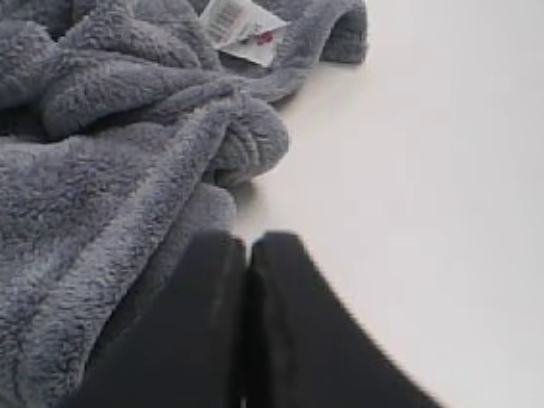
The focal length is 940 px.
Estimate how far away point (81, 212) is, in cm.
34.5
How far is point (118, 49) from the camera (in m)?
0.373
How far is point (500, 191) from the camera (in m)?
0.418
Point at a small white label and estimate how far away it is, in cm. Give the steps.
Location: (239, 25)
Edges: (204, 9), (276, 45)
Span in the image = sqrt((276 - 204)^2 + (45 - 9)^2) = 80 px
Actual span ≈ 4.1 cm
Distance from the camera = focal length * actual span / span in the image = 940 * 4.1 / 80 = 48.2 cm
